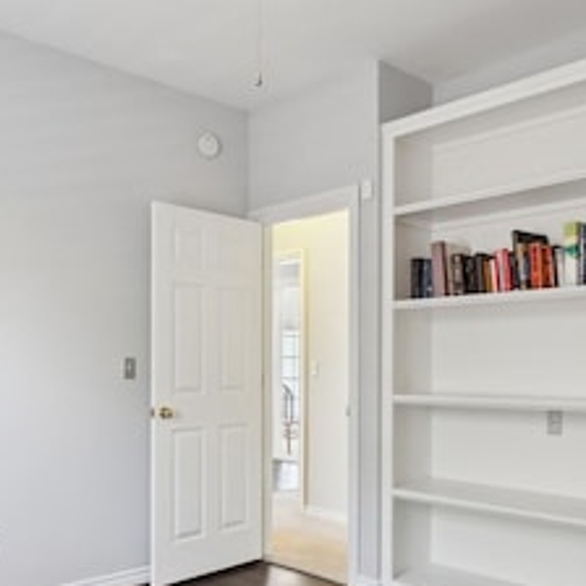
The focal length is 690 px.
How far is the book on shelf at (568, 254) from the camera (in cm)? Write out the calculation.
Edge pixels: (568, 222), (570, 286)
Actual span ≈ 28.4 cm
Span in the image = √((570 − 568)² + (286 − 222)²) = 64 px
Depth = focal length × actual span / span in the image = 690 × 28.4 / 64 = 306.2 cm
